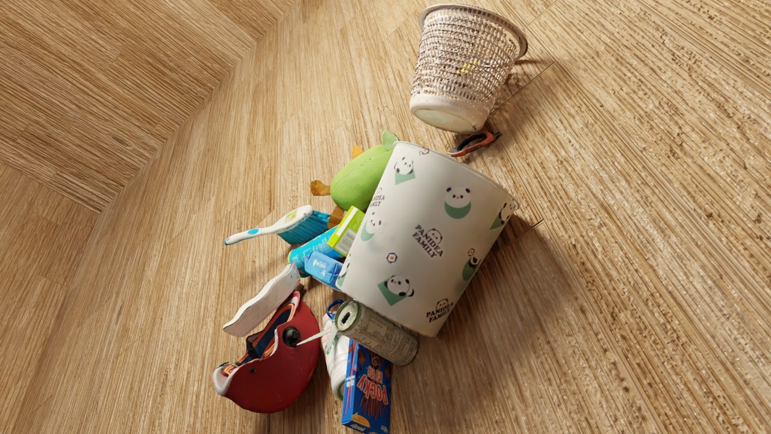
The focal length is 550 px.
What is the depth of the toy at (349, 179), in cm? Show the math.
Edges: (316, 196), (393, 133)
Physical size across the line of sight: about 22.4 cm
Size in the image = sqrt((393 - 316)^2 + (196 - 133)^2) = 99 px
Depth = focal length * physical size / size in the image = 550 * 22.4 / 99 = 124.4 cm
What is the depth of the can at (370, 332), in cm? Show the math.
Edges: (337, 311), (415, 355)
Physical size across the line of sight: about 14.6 cm
Size in the image = sqrt((415 - 337)^2 + (355 - 311)^2) = 90 px
Depth = focal length * physical size / size in the image = 550 * 14.6 / 90 = 89.2 cm
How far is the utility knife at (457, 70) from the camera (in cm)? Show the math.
Edges: (428, 69), (489, 65)
Physical size across the line of sight: about 14.2 cm
Size in the image = sqrt((489 - 428)^2 + (69 - 65)^2) = 61 px
Depth = focal length * physical size / size in the image = 550 * 14.2 / 61 = 128.0 cm
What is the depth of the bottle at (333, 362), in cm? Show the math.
Edges: (325, 314), (341, 399)
Physical size across the line of sight: about 15.9 cm
Size in the image = sqrt((341 - 325)^2 + (399 - 314)^2) = 86 px
Depth = focal length * physical size / size in the image = 550 * 15.9 / 86 = 101.7 cm
